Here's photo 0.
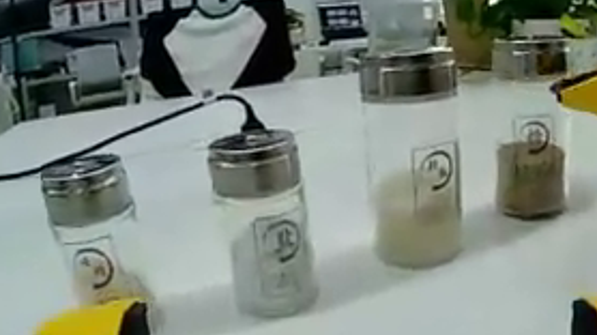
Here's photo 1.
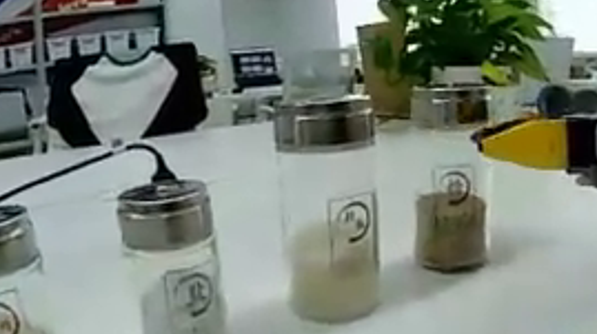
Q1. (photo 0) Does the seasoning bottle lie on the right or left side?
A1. right

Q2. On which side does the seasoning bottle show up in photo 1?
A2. right

